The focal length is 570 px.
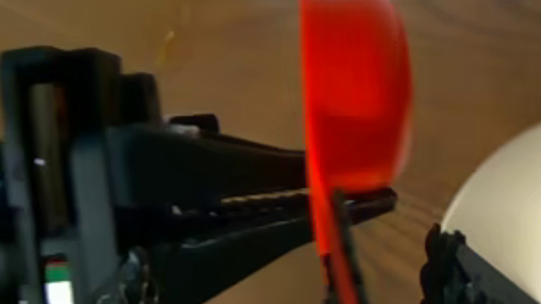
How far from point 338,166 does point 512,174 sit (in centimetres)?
19.2

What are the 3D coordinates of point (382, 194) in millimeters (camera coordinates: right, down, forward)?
(31, 11, 159)

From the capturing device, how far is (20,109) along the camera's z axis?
0.480ft

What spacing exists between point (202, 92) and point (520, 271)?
53.2 cm

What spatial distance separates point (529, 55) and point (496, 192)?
0.539 ft

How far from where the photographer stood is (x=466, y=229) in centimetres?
29.6

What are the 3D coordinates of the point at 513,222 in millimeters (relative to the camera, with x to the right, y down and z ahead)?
(127, 36, 301)

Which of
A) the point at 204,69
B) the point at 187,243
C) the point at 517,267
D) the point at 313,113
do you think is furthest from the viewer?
the point at 204,69

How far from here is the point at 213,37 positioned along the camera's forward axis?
0.808 metres

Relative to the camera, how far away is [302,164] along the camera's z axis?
0.160 meters

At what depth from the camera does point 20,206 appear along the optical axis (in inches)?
5.74

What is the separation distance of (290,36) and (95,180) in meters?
0.538

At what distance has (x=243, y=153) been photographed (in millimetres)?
152

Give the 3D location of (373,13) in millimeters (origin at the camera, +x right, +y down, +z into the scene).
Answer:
(25, -34, 137)

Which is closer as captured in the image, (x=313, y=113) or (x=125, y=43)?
(x=313, y=113)

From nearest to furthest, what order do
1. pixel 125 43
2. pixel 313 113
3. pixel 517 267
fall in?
pixel 313 113
pixel 517 267
pixel 125 43

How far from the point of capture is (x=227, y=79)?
73.0cm

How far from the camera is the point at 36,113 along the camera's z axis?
0.147 meters

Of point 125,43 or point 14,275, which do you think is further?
point 125,43

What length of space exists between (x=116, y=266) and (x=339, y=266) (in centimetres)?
6.3

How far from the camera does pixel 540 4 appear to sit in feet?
1.364

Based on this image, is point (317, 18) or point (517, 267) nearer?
point (317, 18)
